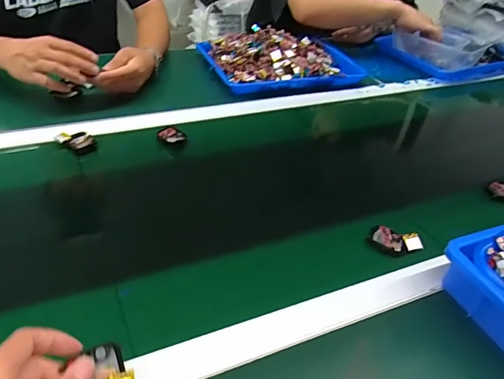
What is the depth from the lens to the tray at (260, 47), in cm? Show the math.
Opposite edges: (196, 46), (365, 76)
Actual size across the line of sight ≈ 38.2 cm
Apparent size = sqrt((365 - 196)^2 + (76 - 46)^2) = 172 px
Focal length ≈ 430 px
Depth = focal length * actual size / apparent size = 430 * 38.2 / 172 = 95.5 cm
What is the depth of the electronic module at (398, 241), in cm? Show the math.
Opposite edges: (368, 236), (423, 248)
Actual size across the line of sight ≈ 7.3 cm
Apparent size = sqrt((423 - 368)^2 + (248 - 236)^2) = 56 px
Depth = focal length * actual size / apparent size = 430 * 7.3 / 56 = 56.1 cm
